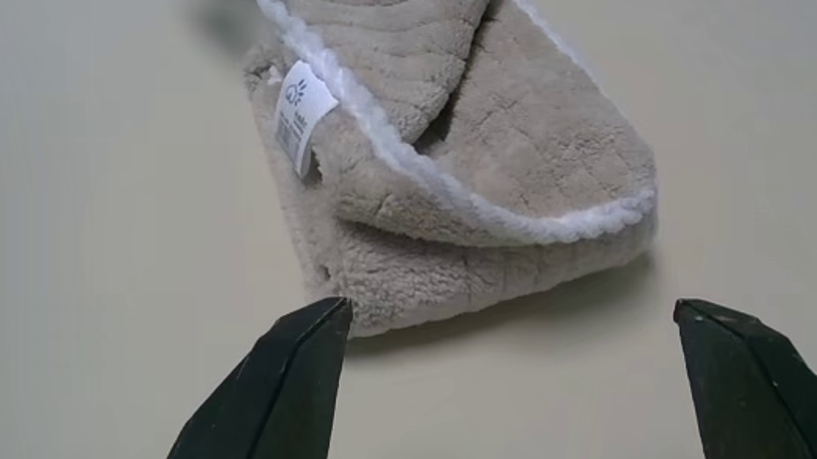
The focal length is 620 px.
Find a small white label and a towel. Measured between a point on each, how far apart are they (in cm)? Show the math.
Small white label: at (306, 100), depth ≈ 20.3 cm
Towel: at (519, 136), depth ≈ 22.7 cm
Offset across the image ≈ 7.4 cm
Depth offset = 22.7 − 20.3 = 2.4 cm
Total distance = √(offset across the image² + depth offset²) = √(7.4² + 2.4²) = 7.8 cm
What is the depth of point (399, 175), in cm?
18.2
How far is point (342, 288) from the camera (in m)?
0.198
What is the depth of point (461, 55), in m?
0.238
